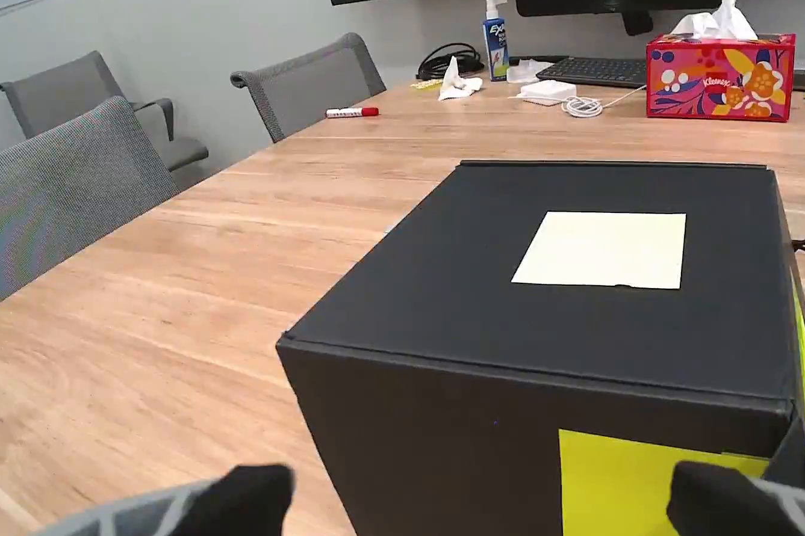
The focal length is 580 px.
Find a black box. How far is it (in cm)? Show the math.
Position in the image: (465, 397)
Edge pixels: (295, 393), (802, 398)
Size in the image = sqrt((802 - 295)**2 + (398 - 393)**2) = 507 px
Physical size ~ 20.8 cm
Distance = focal length * physical size / size in the image = 580 * 20.8 / 507 = 23.8 cm
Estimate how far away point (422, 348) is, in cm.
23.8
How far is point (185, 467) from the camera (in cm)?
41.5
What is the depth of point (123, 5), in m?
2.101
